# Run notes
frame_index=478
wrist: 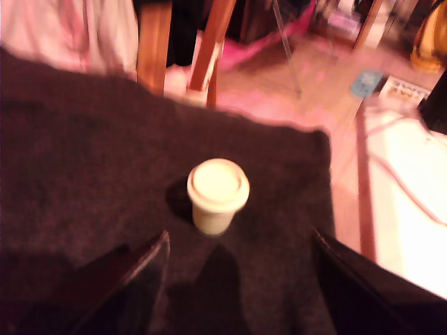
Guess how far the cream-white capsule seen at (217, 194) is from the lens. 17.4 cm
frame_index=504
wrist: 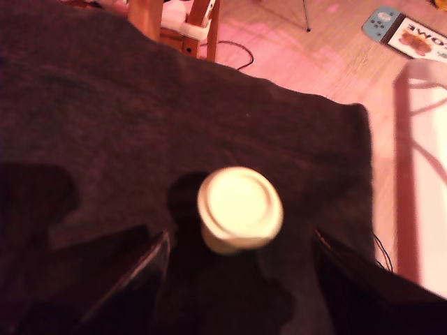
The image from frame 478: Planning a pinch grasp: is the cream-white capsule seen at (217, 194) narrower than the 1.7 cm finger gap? No
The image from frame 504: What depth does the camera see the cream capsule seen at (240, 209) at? 13.2 cm
